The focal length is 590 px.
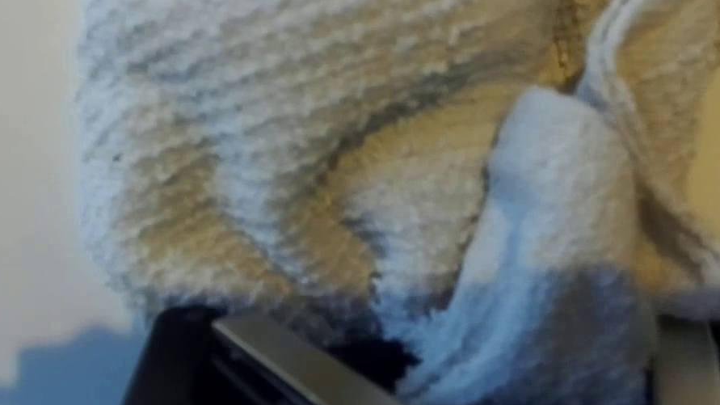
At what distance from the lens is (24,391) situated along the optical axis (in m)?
0.13

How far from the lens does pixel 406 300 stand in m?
0.11

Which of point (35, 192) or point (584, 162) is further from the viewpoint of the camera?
point (35, 192)

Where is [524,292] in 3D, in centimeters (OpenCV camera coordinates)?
(2.5, 1.4, 9.1)

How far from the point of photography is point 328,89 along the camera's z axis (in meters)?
0.10

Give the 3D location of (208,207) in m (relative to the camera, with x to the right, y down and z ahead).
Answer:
(-0.029, 0.001, 0.111)

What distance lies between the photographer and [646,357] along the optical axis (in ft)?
0.31

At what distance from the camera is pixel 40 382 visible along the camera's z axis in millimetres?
131

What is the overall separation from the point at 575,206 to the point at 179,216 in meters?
0.07

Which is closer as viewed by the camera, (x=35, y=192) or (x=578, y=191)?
(x=578, y=191)

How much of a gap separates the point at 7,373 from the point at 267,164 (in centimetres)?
8.2

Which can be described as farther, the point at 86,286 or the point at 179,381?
the point at 86,286

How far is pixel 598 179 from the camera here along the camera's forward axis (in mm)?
92

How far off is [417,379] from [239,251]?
0.132ft

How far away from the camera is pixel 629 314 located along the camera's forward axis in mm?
92

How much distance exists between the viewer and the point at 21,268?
0.13 metres

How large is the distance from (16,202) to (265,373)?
74mm

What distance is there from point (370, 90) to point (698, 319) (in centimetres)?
7.0

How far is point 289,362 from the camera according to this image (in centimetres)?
9.4

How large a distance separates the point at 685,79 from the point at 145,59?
9.3 cm

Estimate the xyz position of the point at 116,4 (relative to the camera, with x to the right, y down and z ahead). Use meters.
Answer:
(-0.042, -0.034, 0.101)
